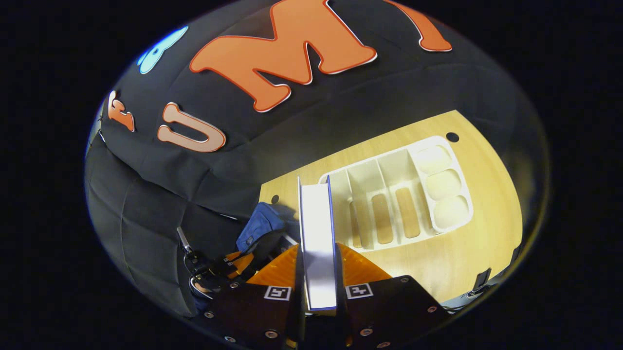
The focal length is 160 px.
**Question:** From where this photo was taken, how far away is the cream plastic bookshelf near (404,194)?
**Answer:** Estimated at 17.2 in.

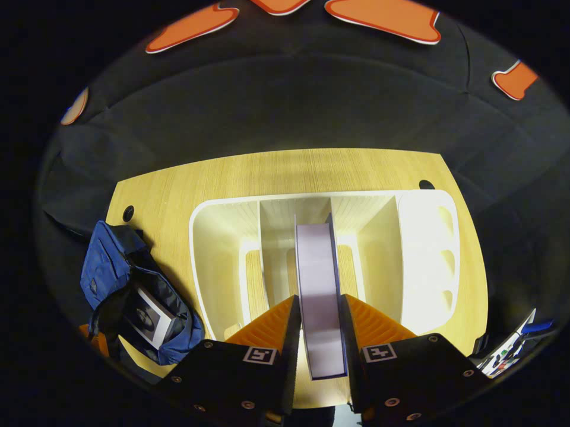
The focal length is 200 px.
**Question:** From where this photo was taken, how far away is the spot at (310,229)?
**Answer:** Estimated at 6.0 in.

